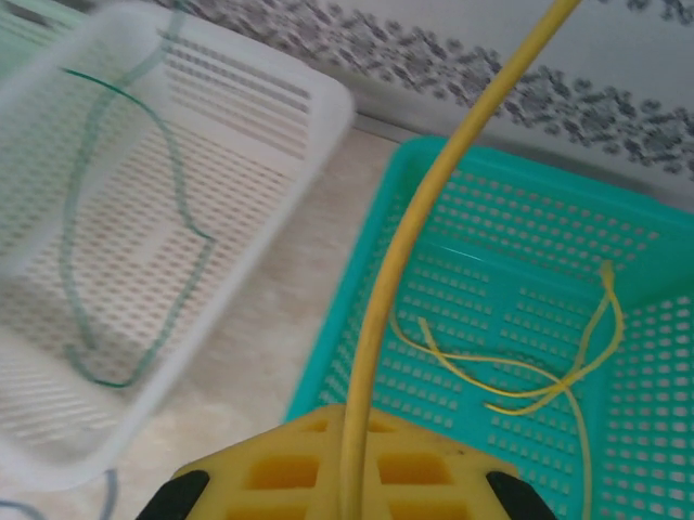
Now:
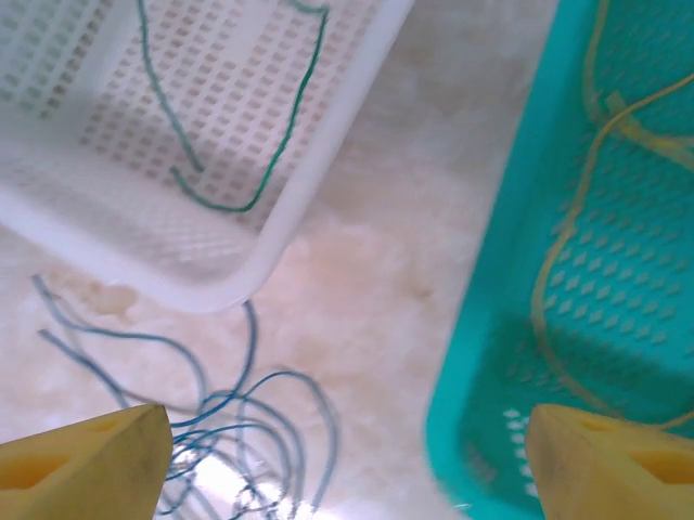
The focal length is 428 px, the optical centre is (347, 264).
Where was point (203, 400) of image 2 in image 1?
out of view
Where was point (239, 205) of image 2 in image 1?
[119, 381]
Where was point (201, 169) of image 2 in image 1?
[92, 347]
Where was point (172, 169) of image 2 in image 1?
[67, 345]
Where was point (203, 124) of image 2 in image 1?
[102, 309]
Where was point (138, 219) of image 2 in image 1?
[22, 396]
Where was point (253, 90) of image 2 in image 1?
[149, 287]
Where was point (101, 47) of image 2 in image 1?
[28, 240]
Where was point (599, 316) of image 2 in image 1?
hidden
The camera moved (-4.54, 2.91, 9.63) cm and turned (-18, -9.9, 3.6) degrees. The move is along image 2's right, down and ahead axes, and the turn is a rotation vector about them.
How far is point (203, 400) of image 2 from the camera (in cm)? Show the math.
In image 1: out of view, so can't triangulate
Estimated depth ≈ 28.6 cm
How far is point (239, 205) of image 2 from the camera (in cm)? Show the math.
In image 1: (119, 381)
Lens distortion: small
With the camera's turn undone = (119, 381) rotated by (18, 9.9, -3.6) degrees = (216, 251)
Shift in y = 251 - 205 = 46 px
Pixels from centre = 251 - 264 = -13 px
Depth = (focal length * move down - pixels from centre * move ahead) / shift = (428 * 2.91 - (-13) * 9.63) / 46 = (1245.48 - (-125.19)) / 46 = 1370.67 / 46 = 29.8 cm
